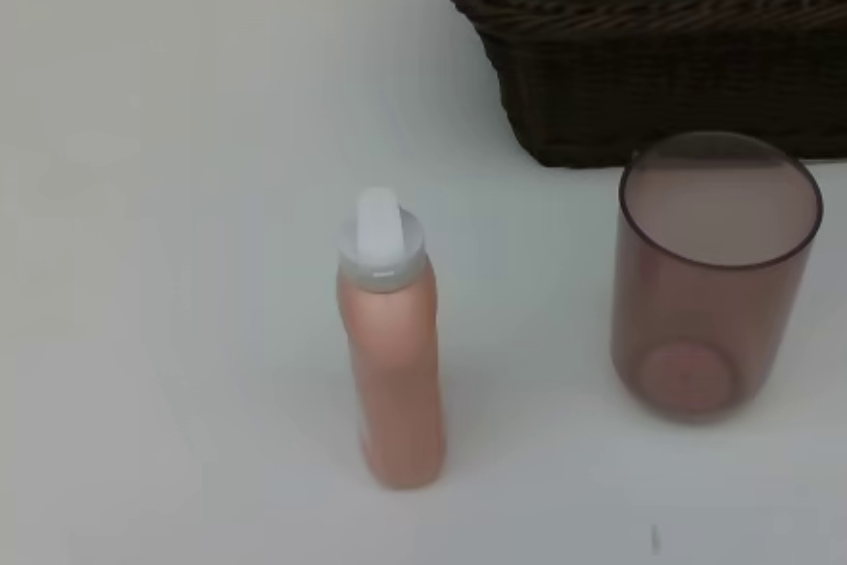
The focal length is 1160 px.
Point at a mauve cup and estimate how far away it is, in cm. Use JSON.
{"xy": [709, 275], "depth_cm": 38.3}
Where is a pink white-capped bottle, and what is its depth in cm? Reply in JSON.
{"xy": [392, 354], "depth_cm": 38.3}
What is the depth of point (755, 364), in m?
0.432
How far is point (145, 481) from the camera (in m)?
0.443
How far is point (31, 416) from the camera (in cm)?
46.2
